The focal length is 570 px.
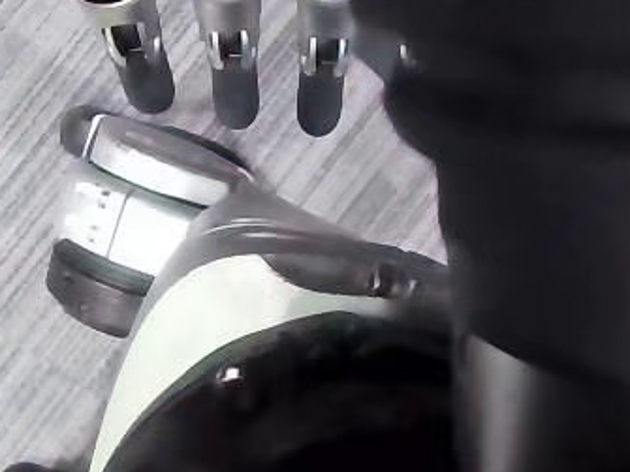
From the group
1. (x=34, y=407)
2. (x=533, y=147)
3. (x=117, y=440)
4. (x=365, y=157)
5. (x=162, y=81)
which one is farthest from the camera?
(x=365, y=157)

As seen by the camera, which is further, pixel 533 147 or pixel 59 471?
pixel 59 471

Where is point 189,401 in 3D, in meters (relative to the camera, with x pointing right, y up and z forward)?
(-0.030, -0.040, 0.134)

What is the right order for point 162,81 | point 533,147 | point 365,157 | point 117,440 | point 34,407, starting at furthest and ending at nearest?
point 365,157 > point 34,407 > point 162,81 > point 117,440 > point 533,147

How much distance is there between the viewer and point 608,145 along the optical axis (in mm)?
60

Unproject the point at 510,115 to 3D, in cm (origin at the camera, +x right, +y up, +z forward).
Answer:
(2.1, 1.3, 6.3)

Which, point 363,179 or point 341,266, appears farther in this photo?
point 363,179

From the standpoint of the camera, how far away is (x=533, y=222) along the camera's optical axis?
67mm

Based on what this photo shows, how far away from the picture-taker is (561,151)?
0.203 ft

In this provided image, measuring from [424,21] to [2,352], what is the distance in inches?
25.20

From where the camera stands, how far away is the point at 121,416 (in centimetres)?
16.3

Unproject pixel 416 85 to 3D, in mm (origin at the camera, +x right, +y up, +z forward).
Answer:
(12, 18, 70)

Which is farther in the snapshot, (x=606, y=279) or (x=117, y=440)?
(x=117, y=440)

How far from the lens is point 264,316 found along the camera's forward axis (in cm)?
15.6

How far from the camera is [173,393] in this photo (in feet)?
0.462

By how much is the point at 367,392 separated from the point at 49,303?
1.814 feet

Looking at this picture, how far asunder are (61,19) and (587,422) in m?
0.616

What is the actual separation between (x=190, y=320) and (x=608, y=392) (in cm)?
12.6

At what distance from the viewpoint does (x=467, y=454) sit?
87mm

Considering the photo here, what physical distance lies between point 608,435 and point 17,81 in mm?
617

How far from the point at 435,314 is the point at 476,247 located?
6.8cm

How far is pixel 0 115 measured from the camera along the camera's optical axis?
1.840 ft

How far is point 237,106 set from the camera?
21.6cm
